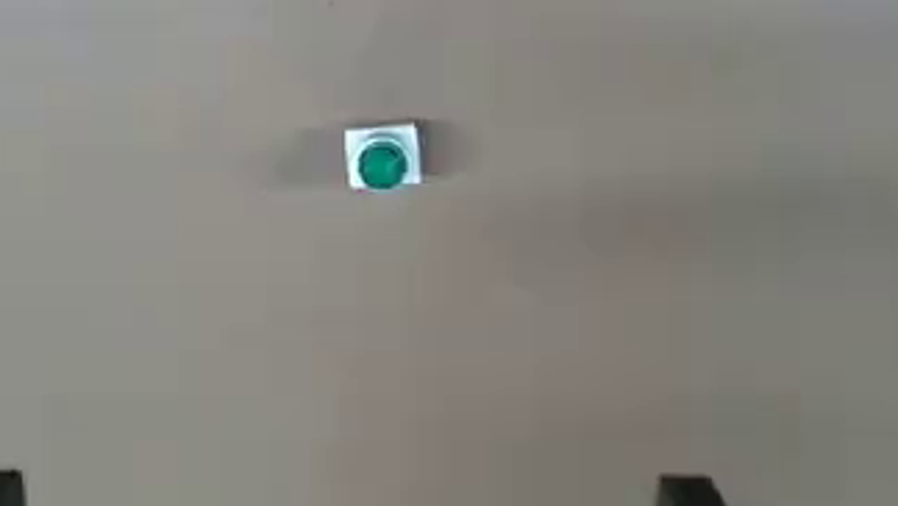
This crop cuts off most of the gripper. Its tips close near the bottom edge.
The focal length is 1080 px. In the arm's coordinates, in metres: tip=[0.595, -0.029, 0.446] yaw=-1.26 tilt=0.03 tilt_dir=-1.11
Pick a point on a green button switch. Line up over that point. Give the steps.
Green button switch: pixel (382, 157)
Where the gripper would land: (382, 150)
Error right in the picture ≈ 0.000 m
Error up in the picture ≈ -0.003 m
Picture right, in the arm's axes = (cos(yaw), sin(yaw)) = (cos(-1.26), sin(-1.26)) = (0.306, -0.952)
Picture up, in the arm's axes = (-sin(yaw), cos(yaw)) = (0.952, 0.306)
Move = error right × picture right + error up × picture up = 0.000 × (0.306, -0.952) + (-0.003) × (0.952, 0.306) = (-0.003, -0.001) m
New position = tip + move = (0.595, -0.029) + (-0.003, -0.001) = (0.592, -0.030) m
Distance to move = √((-0.003)² + (-0.001)²) = 0.003 m
Already lined up (within 0.02 m)? 0.003 < 0.02, so yes
